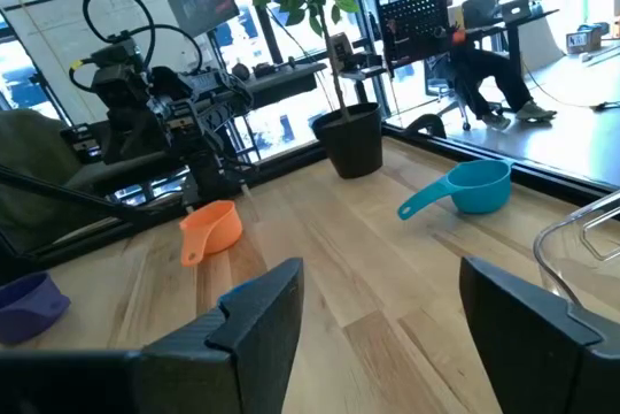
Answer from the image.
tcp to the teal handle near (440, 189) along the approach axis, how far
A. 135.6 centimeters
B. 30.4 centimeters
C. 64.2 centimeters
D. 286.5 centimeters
B
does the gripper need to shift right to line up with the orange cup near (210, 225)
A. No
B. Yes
A
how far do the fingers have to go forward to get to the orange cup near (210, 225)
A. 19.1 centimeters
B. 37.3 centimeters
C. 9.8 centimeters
B
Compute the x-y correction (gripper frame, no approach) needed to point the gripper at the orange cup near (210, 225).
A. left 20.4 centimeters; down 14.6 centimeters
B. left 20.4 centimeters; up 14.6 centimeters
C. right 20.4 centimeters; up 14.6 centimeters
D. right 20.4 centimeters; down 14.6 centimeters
A
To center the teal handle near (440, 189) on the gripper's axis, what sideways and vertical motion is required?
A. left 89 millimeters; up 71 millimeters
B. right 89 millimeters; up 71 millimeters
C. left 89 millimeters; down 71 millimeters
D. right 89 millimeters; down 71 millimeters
D
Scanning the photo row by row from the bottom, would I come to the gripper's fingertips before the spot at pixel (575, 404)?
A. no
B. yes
A
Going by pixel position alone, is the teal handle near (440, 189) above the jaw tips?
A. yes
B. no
A
